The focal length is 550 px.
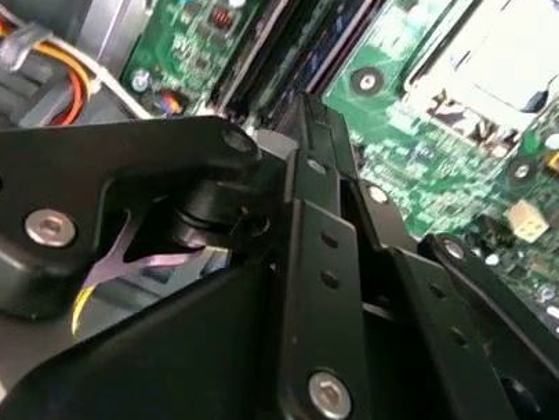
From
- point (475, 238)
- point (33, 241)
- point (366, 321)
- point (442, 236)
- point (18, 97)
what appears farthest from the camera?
point (475, 238)

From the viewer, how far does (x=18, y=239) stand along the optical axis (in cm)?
7.0

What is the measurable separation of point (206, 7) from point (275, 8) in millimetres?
30

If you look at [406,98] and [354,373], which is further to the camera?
[406,98]

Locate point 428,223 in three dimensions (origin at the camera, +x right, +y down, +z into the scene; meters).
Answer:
(0.065, 0.005, 0.239)

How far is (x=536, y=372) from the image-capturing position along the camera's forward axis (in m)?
0.103

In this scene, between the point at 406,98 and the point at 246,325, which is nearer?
the point at 246,325

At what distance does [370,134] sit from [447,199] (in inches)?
1.83

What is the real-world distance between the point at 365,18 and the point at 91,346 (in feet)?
0.491

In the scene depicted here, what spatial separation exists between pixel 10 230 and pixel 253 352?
1.42 inches

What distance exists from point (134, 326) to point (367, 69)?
152mm

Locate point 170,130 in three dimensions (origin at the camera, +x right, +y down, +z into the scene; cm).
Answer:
(-2.2, -1.6, 10.9)

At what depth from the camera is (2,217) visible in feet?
0.234

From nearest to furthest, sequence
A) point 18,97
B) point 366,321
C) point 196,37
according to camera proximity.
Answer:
point 366,321 < point 196,37 < point 18,97

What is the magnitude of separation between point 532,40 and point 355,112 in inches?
2.59

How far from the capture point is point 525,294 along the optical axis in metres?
0.263

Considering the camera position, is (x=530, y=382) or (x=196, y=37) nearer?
(x=530, y=382)

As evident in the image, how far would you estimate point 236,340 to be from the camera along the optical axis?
77mm

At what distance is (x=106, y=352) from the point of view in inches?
2.60

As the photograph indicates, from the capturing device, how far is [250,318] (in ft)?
0.268

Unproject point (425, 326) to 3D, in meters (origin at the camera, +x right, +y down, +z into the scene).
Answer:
(0.023, 0.018, 0.088)

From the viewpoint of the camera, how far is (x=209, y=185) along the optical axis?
0.361 ft

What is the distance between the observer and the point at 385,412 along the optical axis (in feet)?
0.255
